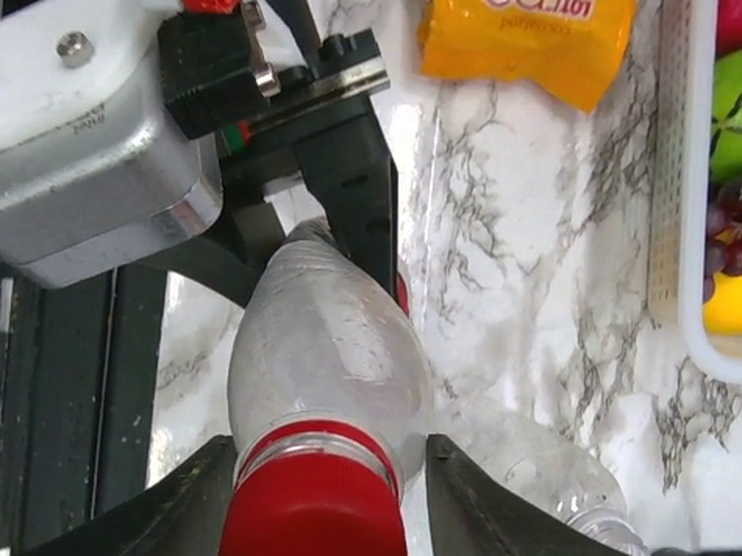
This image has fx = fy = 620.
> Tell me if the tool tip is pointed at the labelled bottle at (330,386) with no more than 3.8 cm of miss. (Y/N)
Y
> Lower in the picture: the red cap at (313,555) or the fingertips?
the red cap at (313,555)
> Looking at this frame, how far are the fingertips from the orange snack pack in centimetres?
about 34.6 cm
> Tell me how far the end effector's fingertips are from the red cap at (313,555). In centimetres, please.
about 5.2 cm
